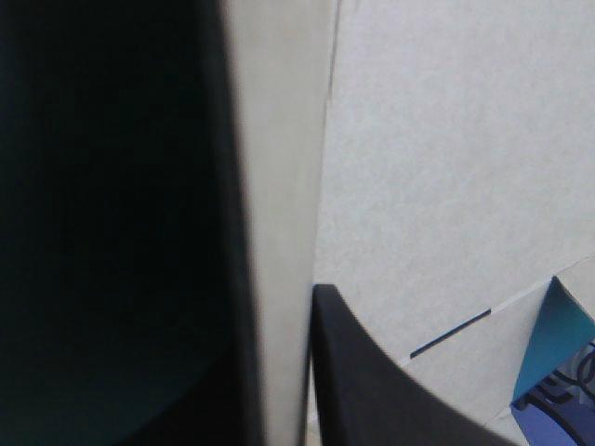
Operator: Has the spot at column 429, row 110 got more than 3 inches of space between it and the camera? Write 1 for yes and 0 for no.
Robot: 1
Operator: Farther one, the spot at column 226, row 393 or the spot at column 496, row 48?
Robot: The spot at column 496, row 48
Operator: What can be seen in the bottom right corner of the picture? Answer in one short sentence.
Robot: It is a flat teal piece next to a purple-blue item.
Operator: Looking at this photo, what's the depth of the point at column 447, row 166? Roughly is fine.
Robot: 7 inches
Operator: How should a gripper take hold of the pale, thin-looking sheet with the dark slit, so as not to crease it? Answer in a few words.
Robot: Gently, by its edge
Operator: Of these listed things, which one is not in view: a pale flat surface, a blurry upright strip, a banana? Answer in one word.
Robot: Banana
